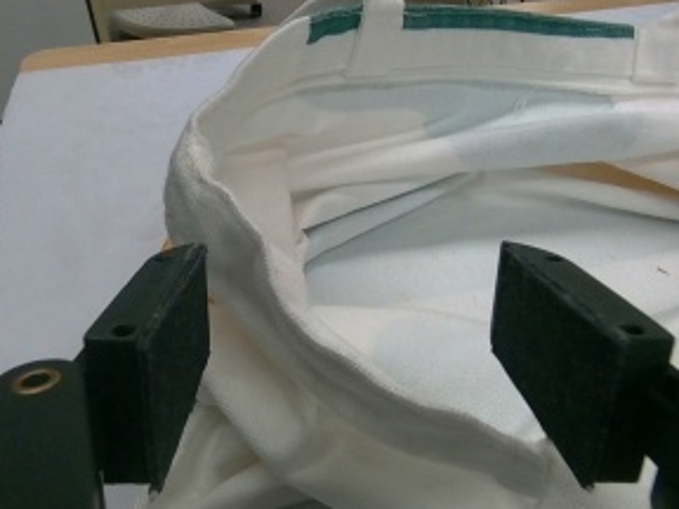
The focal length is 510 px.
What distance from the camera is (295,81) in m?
0.194

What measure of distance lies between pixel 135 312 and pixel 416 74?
188 mm

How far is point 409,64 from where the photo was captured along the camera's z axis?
0.221 m

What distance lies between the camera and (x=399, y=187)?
247mm

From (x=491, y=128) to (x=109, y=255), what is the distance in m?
0.193

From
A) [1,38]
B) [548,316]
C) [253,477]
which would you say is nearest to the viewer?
[548,316]

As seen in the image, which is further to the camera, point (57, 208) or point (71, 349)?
point (57, 208)

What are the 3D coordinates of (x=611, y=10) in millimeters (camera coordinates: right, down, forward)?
(287, -259, 560)

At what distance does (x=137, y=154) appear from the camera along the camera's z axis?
303mm

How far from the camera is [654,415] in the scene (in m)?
0.072

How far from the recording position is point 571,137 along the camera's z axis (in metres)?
0.248

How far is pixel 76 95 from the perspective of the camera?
35.0 cm

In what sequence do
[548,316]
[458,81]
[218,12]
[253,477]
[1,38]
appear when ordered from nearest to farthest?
[548,316]
[253,477]
[458,81]
[1,38]
[218,12]

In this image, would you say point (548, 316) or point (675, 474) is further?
point (548, 316)

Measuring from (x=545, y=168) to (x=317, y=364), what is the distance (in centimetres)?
21.9

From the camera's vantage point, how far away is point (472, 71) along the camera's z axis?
24.2 cm

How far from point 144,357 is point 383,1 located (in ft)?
0.567

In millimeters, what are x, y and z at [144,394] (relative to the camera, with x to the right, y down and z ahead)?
(-26, 19, 67)

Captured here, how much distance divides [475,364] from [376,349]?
3.5 cm

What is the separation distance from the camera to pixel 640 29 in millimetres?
267

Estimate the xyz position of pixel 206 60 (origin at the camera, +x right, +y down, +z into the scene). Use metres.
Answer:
(-0.108, -0.158, 0.404)

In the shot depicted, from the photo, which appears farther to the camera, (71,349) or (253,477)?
(71,349)

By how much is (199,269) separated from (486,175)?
211 millimetres
